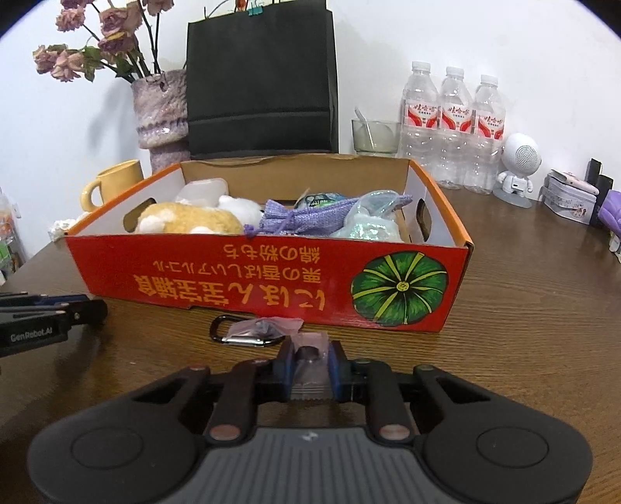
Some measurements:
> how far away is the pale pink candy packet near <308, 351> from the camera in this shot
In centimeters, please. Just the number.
12.8
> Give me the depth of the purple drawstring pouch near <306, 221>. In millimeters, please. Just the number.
232
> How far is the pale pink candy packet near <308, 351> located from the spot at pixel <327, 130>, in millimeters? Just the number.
372
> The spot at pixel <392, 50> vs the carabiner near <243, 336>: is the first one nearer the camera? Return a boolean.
false
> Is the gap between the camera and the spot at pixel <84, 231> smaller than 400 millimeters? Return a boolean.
true
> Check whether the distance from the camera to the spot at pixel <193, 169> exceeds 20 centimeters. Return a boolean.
true
